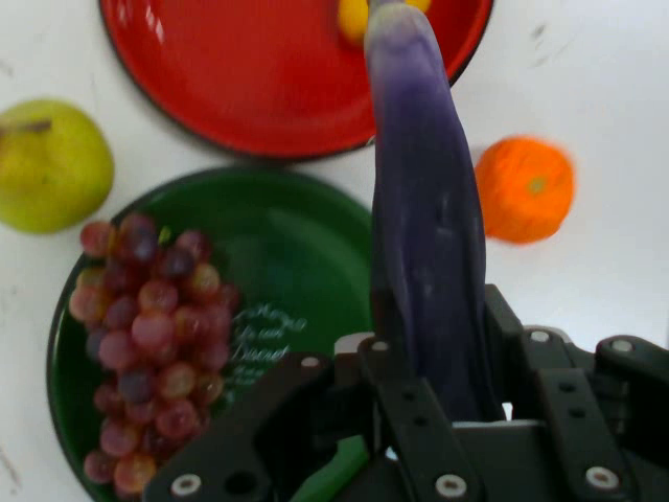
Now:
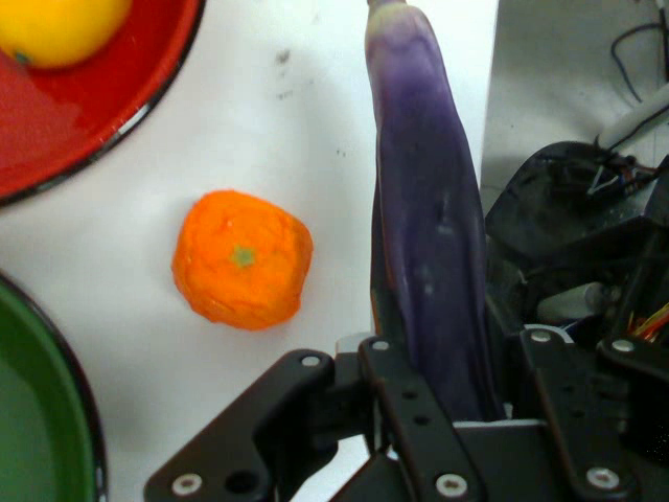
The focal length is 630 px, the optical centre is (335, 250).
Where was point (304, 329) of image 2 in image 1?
[558, 245]
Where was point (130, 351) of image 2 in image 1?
hidden
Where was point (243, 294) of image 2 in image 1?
[535, 213]
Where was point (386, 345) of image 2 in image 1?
on the gripper
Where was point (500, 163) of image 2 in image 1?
hidden
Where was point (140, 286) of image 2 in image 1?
hidden
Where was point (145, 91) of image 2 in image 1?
[457, 65]
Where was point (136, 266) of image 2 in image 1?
hidden
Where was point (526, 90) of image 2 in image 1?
hidden
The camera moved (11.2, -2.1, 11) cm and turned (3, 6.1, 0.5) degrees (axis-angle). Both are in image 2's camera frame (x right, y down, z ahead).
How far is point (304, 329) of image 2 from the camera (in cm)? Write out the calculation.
Match in image 1: (558, 245)
Lens distortion: small
With the camera's turn undone = (558, 245) rotated by (-3, -6.1, -0.5) degrees = (485, 276)
Parallax in x = 485 - 304 = 181 px
Pixels from centre = 485 - 335 = 150 px
Depth = (focal length × move right - pixels from centre × move ahead) / parallax = (630 × 11.2 - 150 × 11) / 181 = (7056 - 1650) / 181 = 5406 / 181 = 29.9 cm
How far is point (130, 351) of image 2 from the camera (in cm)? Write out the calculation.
Match in image 1: hidden, so can't triangulate
Estimated depth ≈ 28.7 cm
